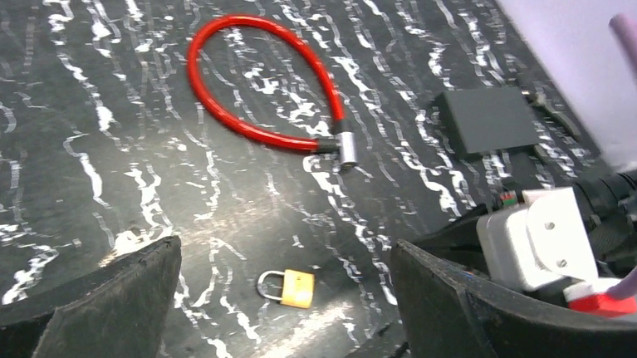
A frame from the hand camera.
### How far to the side of the end effector does the padlock at pixel 299,281 lie?
1.3 centimeters right, more or less.

### gripper pushed 50 centimeters where it points... still short of the silver cylinder at pixel 345,136? (Y/N)
N

### Given the gripper's current pointing direction, how far ahead of the fingertips is the padlock at pixel 299,281?
9.6 centimeters ahead.

### how much left or right till im lined up with the silver cylinder at pixel 345,136
For the silver cylinder at pixel 345,136: 7.1 centimeters right.

